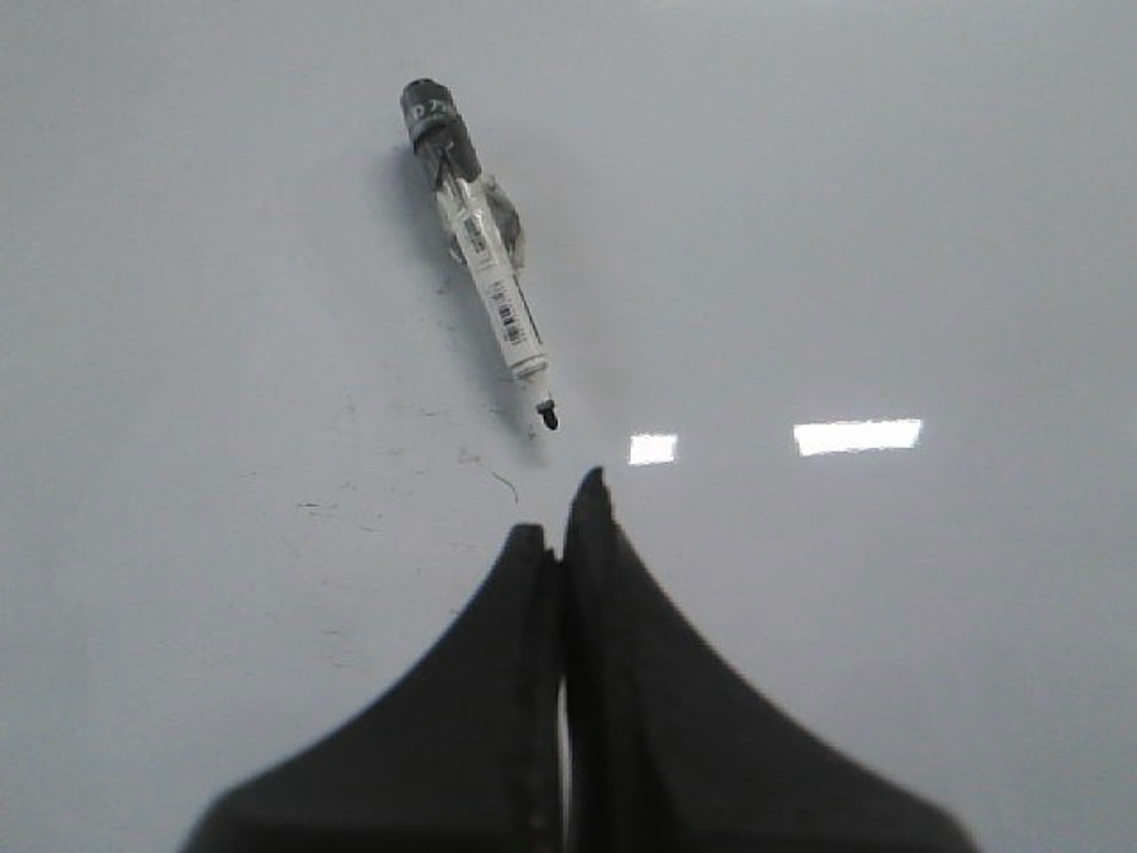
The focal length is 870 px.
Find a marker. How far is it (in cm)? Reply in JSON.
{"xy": [480, 217], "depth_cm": 32.3}
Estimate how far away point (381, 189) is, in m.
0.349
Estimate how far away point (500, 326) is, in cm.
32.1
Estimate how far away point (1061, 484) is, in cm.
33.0
